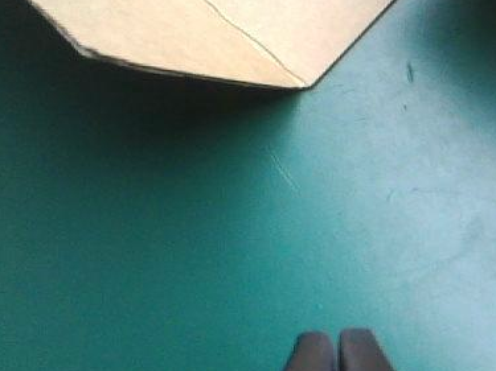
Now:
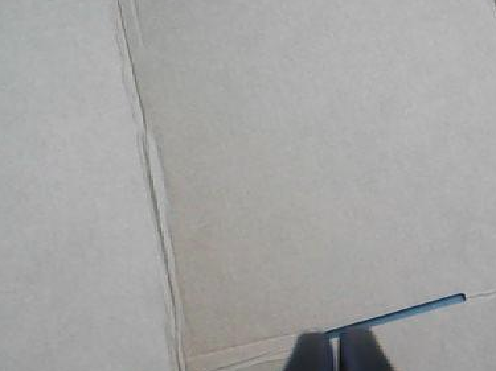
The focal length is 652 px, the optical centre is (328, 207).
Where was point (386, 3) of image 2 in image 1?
out of view
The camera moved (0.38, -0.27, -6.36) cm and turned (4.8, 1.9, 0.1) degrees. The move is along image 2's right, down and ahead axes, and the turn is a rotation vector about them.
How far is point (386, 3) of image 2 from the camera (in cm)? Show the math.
In image 1: out of view, so can't triangulate
Depth ≈ 30.3 cm
